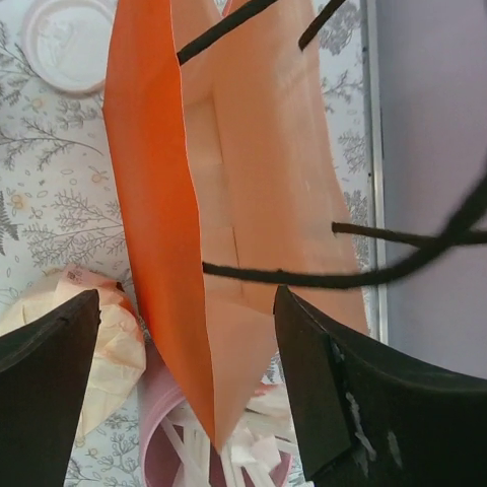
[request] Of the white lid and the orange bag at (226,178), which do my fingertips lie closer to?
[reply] The orange bag.
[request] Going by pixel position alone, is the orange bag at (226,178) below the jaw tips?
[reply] No.
